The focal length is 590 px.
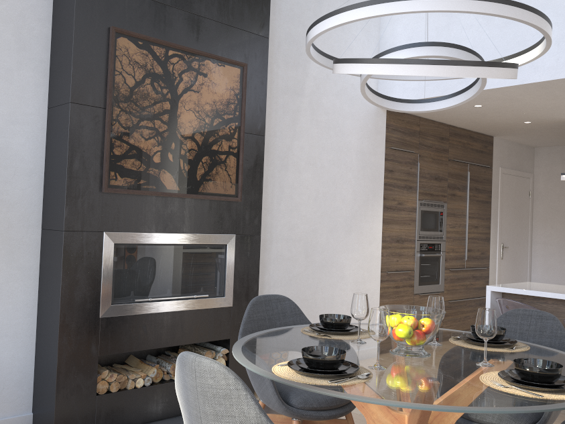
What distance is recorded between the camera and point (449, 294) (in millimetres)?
6842

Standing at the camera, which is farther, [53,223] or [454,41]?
[454,41]

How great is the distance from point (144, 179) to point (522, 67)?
3.17 m

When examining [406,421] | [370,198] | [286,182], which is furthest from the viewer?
[370,198]

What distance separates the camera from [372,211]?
5843 mm

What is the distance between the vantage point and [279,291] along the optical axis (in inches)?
196

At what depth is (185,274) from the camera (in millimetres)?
3962

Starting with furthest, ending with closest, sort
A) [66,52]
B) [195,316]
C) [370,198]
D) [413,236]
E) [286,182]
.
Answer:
[413,236]
[370,198]
[286,182]
[195,316]
[66,52]

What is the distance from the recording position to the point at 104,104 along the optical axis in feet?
11.6

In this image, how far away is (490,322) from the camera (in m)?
2.32

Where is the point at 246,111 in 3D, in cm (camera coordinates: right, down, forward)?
(-26, -72, 429)

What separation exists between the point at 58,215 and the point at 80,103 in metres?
0.66

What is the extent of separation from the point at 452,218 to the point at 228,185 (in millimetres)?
3576

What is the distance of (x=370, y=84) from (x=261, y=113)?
5.95ft

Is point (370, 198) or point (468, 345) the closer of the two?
point (468, 345)

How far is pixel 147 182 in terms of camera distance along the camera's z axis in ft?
12.2

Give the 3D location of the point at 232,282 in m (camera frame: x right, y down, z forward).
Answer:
(-0.35, 0.50, 4.22)

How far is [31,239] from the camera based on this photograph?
11.7 ft

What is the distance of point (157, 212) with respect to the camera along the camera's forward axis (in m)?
3.79

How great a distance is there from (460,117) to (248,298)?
3.38 metres

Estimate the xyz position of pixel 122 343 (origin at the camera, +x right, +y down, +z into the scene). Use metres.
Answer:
(-0.98, 0.81, 3.64)

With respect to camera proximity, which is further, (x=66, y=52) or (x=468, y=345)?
(x=66, y=52)

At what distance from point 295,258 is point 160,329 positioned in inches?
63.5
